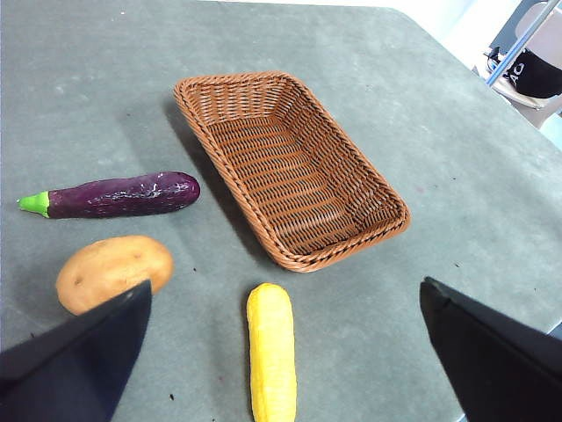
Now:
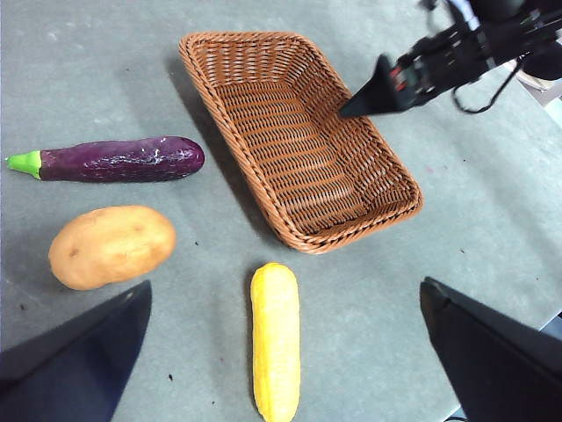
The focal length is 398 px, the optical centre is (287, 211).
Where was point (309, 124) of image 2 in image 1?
[300, 153]
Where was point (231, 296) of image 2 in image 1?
[228, 318]
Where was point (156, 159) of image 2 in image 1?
[154, 193]
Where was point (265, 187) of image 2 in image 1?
[256, 212]
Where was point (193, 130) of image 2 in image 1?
[190, 166]
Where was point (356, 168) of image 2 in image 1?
[345, 191]
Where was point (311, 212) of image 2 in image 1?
[304, 234]
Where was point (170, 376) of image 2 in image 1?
[171, 396]
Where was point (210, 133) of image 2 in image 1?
[205, 167]
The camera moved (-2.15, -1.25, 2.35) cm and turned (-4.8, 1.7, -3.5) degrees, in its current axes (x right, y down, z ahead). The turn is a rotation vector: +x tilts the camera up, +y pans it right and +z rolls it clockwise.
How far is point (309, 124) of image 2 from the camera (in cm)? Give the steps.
Match in image 1: (300, 153)
Lens distortion: small
Corrected for the turn = (300, 153) rotated by (4.8, -1.7, 3.5) degrees = (293, 119)
Disparity in x = 293 - 309 = -16 px
Pixels from centre = 293 - 287 = 6 px
Depth = (focal length * move right - pixels from centre * move ahead) / disparity = (398 * (-2.15) - 6 * 2.35) / (-16) = (-855.7 - 14.1) / (-16) = -869.8 / (-16) = 54.4 cm
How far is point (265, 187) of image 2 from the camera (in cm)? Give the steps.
Match in image 1: (256, 212)
Lens distortion: small
Corrected for the turn = (256, 212) rotated by (4.8, -1.7, 3.5) degrees = (245, 176)
Disparity in x = 245 - 265 = -20 px
Pixels from centre = 245 - 287 = -42 px
Depth = (focal length * move right - pixels from centre * move ahead) / disparity = (398 * (-2.15) - (-42) * 2.35) / (-20) = (-855.7 - (-98.7)) / (-20) = -757 / (-20) = 37.9 cm
